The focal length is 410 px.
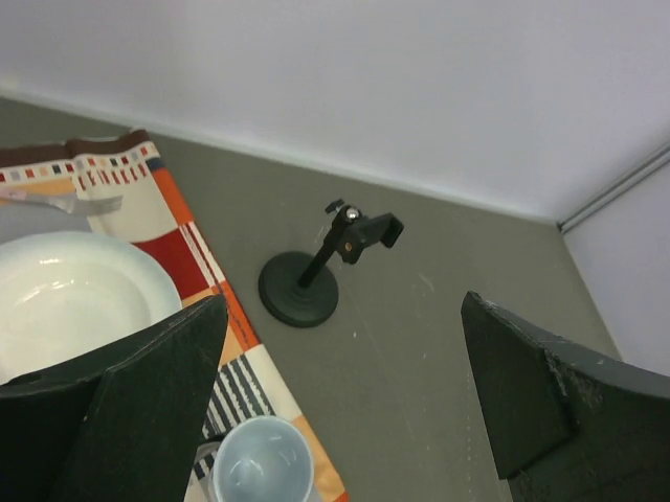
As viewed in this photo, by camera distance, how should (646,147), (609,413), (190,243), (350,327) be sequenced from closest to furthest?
1. (609,413)
2. (190,243)
3. (350,327)
4. (646,147)

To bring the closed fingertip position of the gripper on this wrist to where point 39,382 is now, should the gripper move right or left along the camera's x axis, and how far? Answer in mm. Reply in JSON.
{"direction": "left", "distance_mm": 54}

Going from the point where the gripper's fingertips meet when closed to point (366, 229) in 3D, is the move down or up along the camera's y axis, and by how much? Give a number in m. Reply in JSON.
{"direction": "up", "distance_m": 0.041}

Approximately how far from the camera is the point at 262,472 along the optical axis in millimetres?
388

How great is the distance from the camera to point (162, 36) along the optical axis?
52.1 centimetres

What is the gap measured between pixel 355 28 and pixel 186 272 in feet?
1.27

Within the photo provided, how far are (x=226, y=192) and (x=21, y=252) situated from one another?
265mm

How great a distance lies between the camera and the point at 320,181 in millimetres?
704

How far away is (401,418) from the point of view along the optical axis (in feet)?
1.72

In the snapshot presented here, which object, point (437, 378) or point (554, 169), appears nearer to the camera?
point (437, 378)

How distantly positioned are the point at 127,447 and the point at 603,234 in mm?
1063

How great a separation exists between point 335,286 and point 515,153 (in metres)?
0.47

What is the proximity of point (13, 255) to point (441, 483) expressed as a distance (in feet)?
1.76

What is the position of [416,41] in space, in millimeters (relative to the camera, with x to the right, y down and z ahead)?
(106, -295, 570)

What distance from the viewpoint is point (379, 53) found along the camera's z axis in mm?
578

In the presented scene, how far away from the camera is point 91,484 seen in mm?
75

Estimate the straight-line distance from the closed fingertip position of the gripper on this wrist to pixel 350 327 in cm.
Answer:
42.7

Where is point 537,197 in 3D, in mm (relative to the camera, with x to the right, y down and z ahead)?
(442, -122, 913)

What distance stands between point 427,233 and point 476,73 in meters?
0.28

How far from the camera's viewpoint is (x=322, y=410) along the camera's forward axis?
487 mm

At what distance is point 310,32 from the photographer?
541 millimetres

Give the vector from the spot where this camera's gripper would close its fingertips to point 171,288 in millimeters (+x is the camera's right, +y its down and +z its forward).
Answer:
(-187, 21, 299)

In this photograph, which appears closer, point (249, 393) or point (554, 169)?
point (249, 393)

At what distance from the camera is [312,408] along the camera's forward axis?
1.585 feet

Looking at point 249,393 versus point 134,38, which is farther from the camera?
point 134,38

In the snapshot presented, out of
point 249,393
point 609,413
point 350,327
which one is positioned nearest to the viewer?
point 609,413

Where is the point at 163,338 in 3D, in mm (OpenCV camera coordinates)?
(-44, 21, 100)
